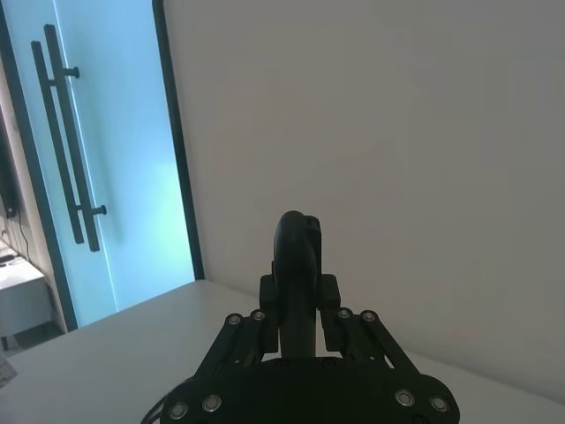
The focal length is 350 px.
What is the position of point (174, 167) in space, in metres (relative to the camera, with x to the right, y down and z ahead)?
(-0.318, -0.135, 1.045)

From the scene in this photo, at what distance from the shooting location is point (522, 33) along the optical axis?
0.366 meters

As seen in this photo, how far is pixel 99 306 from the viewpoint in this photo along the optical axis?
79.36 inches

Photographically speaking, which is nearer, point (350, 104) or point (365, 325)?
point (365, 325)

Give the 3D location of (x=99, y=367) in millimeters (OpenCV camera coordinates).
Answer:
(-293, 251, 558)

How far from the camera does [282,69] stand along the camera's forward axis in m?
0.622

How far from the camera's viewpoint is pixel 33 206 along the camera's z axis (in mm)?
2492

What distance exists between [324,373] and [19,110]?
2814 mm

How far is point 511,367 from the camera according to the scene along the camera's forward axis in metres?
0.438

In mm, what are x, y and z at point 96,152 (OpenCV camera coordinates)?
(-823, -269, 1549)

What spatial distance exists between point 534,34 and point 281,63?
0.381 metres

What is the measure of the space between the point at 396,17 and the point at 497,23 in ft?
0.413

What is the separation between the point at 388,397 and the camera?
0.101 m

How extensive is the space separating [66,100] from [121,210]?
2.154 feet

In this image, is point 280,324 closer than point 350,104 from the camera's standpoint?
Yes

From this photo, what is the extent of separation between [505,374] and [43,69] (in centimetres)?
215.4

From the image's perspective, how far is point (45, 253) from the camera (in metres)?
2.549

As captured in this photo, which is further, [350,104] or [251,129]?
[251,129]

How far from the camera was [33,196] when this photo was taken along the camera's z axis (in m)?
2.442

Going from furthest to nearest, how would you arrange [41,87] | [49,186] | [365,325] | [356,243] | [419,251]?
[49,186], [41,87], [356,243], [419,251], [365,325]

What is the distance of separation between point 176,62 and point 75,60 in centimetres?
93.0

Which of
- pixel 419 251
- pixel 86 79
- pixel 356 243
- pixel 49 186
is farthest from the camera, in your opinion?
pixel 49 186

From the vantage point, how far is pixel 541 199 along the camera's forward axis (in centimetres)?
38.2
